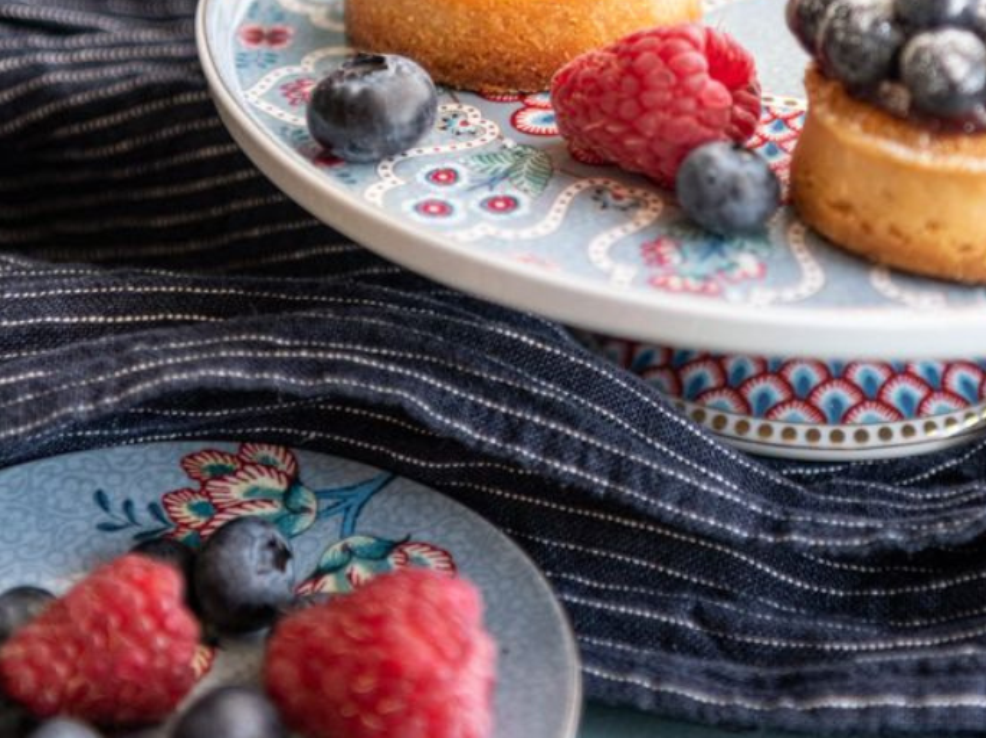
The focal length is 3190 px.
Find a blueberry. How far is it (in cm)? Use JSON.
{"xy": [372, 107], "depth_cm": 50.9}
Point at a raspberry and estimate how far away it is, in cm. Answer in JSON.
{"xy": [657, 98], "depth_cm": 50.4}
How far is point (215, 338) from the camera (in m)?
0.516
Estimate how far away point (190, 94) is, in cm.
59.5
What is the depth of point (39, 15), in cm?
62.2
